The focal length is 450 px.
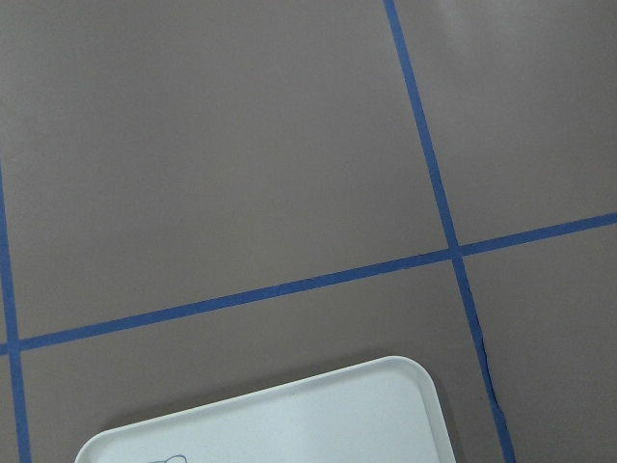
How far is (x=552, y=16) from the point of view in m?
0.452

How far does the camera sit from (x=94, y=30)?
17.39 inches

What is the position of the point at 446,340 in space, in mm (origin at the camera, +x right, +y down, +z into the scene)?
(122, 95, 397)

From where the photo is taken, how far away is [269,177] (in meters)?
0.420

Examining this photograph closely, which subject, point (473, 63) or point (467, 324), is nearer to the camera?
point (467, 324)

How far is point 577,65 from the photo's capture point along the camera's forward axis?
44.3 centimetres

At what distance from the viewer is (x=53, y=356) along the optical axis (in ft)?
1.280

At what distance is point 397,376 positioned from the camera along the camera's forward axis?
39.1 centimetres

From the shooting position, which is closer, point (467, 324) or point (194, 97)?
point (467, 324)

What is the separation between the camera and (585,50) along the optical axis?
0.446m

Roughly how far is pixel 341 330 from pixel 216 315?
0.112m

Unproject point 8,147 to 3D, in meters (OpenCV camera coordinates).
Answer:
(-0.284, -0.082, 0.421)

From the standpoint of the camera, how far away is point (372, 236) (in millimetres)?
412

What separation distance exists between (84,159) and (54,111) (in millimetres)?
58

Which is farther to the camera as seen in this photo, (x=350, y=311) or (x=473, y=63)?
(x=473, y=63)

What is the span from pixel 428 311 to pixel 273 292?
0.140 meters

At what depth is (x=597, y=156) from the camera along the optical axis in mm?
428

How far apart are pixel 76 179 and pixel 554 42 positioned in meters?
0.484

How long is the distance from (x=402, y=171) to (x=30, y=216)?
13.64 inches

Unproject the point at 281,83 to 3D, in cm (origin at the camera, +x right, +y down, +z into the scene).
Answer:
(-2.7, -14.6, 43.5)

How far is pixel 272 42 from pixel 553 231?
324 mm
